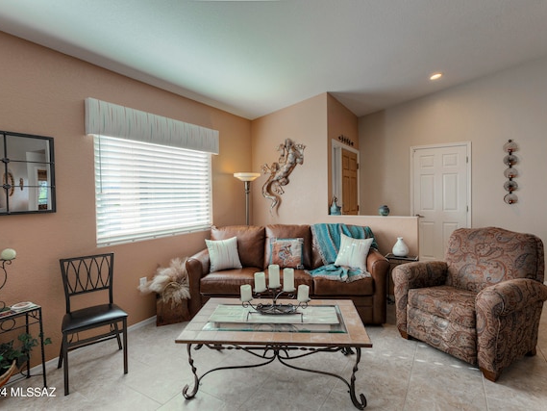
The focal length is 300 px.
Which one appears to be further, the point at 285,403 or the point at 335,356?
the point at 335,356

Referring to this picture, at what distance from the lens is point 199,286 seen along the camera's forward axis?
3.02m

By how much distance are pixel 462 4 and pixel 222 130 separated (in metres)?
2.84

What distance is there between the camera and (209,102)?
12.2ft

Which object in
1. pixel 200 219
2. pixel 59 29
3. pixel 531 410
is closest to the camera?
pixel 531 410

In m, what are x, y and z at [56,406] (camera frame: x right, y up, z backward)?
(-1.34, -1.24, -1.87)

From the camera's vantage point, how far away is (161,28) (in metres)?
2.24

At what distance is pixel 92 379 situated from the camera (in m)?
2.14

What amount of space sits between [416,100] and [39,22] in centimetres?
493

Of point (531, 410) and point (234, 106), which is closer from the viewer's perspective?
point (531, 410)

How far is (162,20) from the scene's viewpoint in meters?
2.16

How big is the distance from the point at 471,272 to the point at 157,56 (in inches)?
130

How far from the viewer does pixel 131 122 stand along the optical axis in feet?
9.44

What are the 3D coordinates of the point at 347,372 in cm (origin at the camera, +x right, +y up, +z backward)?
(53, -119, -211)

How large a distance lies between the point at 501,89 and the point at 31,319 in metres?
6.11

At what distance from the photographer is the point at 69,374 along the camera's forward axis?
7.26 ft

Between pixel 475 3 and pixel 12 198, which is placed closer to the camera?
pixel 12 198

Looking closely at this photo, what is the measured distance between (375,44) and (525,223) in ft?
11.4

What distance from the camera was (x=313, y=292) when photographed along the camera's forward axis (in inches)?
115

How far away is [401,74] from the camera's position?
3726mm

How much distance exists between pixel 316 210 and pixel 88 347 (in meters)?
2.86

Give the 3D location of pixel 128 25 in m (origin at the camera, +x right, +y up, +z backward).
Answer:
(-1.04, 1.29, -2.16)

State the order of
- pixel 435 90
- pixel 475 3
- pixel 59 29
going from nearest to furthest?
pixel 59 29, pixel 475 3, pixel 435 90
